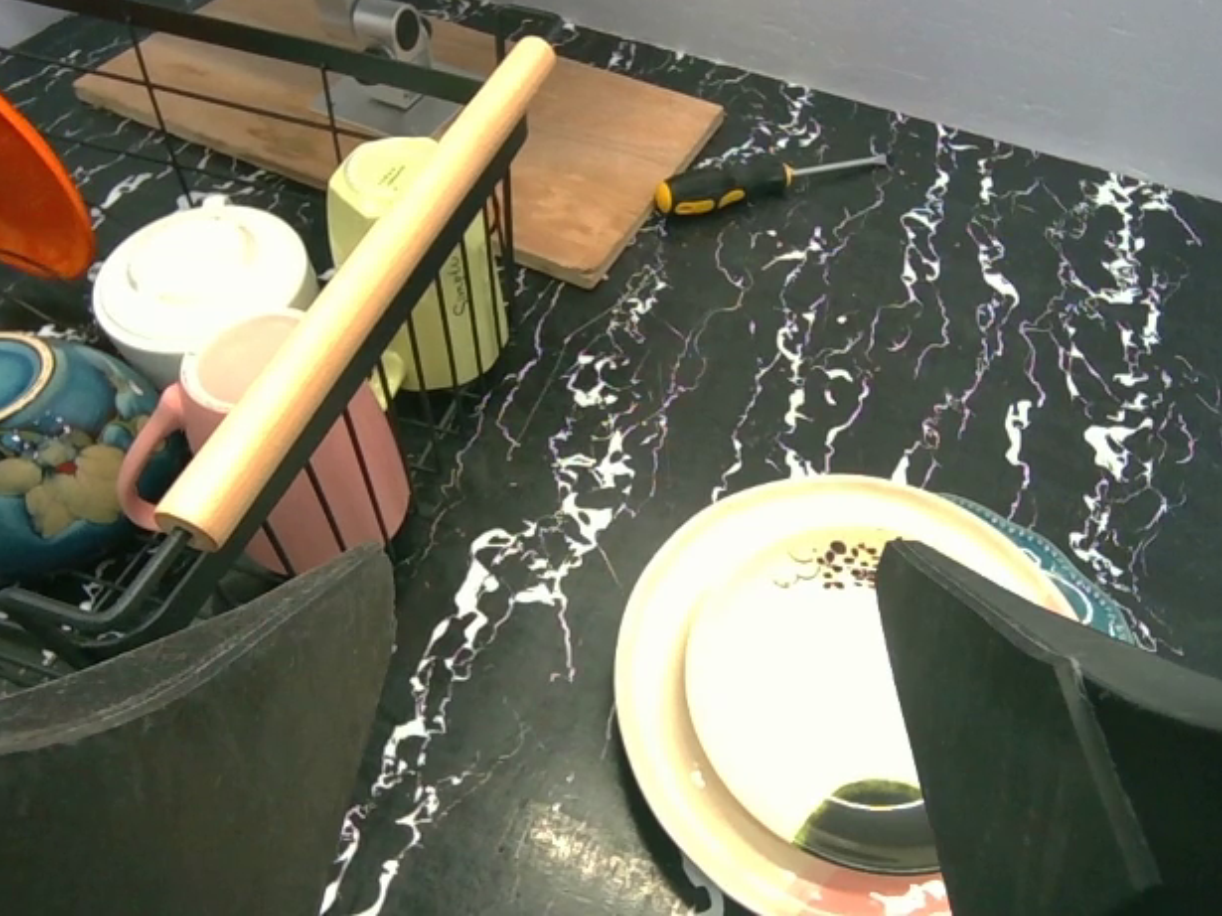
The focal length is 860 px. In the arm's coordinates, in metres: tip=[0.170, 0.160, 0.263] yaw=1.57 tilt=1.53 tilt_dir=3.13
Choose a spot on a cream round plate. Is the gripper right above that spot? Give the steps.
Cream round plate: pixel (779, 658)
Going straight down, the gripper lands at: (611, 875)
Error right in the image ~ 0.072 m
Error up in the image ~ 0.080 m
Image right, in the arm's axes = (cos(yaw), sin(yaw)) = (cos(1.57), sin(1.57)) = (0.001, 1.000)
Image up, in the arm's axes = (-sin(yaw), cos(yaw)) = (-1.000, 0.001)
Move = error right * image right + error up * image up = 0.072 * (0.001, 1.000) + 0.080 * (-1.000, 0.001) = (-0.080, 0.072) m
New position = tip + move = (0.170, 0.160) + (-0.080, 0.072) = (0.090, 0.232) m
Distance to move = sqrt((-0.080)**2 + 0.072**2) = 0.108 m
Lined up (within 0.02 m)? 0.108 >= 0.02, so no
